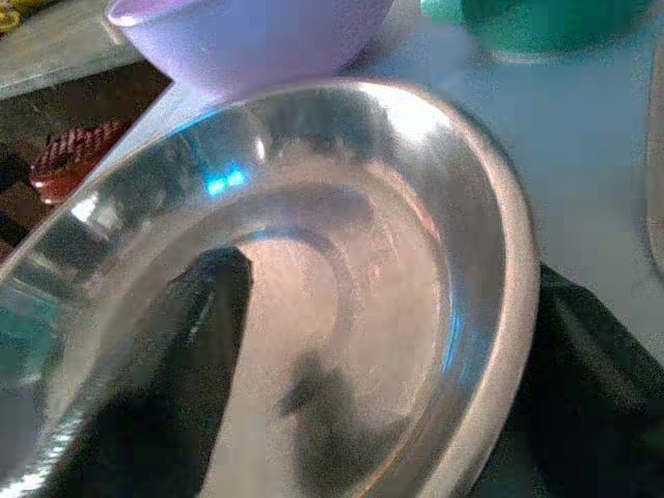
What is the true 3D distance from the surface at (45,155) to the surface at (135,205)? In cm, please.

approx 105.2 centimeters

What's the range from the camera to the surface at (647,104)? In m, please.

0.118 meters.

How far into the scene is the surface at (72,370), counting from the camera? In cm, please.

Estimated at 15.7 centimeters.

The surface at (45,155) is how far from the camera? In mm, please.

Somewhere near 1011 millimeters.

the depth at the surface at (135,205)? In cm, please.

Close to 17.7 centimeters.

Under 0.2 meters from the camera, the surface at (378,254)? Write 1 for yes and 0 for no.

1

